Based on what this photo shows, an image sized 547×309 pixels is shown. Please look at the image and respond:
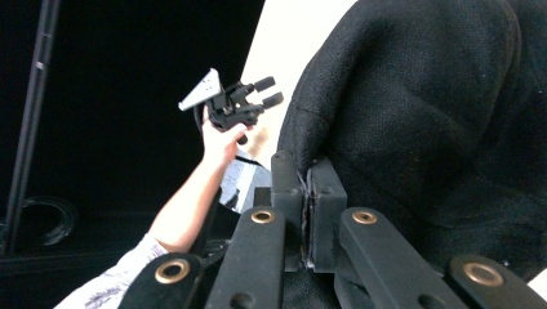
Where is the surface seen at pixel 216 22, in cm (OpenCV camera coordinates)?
(-24.0, -55.7, 117.9)

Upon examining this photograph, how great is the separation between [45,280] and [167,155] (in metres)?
0.674

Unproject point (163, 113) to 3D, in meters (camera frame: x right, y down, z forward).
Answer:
(-0.481, -0.177, 1.227)

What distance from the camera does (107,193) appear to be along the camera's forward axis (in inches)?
49.46

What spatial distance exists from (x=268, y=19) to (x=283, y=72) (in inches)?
6.30

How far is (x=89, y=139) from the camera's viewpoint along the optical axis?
3.685 feet

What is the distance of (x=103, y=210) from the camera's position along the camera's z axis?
128.0 cm

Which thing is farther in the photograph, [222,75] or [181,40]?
[222,75]

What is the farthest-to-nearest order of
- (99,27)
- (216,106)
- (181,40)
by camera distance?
(181,40), (99,27), (216,106)

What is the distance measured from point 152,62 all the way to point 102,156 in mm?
450

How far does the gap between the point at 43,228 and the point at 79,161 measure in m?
0.336

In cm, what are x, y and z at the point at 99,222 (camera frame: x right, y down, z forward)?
(-80.3, 31.6, 129.3)

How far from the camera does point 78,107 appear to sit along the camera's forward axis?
1.053 meters

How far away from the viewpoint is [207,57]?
1.219m

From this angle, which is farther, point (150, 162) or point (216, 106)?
point (150, 162)

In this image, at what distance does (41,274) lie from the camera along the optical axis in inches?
42.91

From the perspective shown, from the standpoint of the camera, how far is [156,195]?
1.382 metres

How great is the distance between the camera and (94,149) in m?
1.150

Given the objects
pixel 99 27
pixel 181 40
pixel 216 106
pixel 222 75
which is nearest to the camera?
pixel 216 106

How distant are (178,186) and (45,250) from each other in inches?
22.69

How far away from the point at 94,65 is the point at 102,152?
0.359 meters

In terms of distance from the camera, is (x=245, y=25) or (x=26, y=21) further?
(x=245, y=25)

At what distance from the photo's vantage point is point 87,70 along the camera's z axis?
1.020 metres
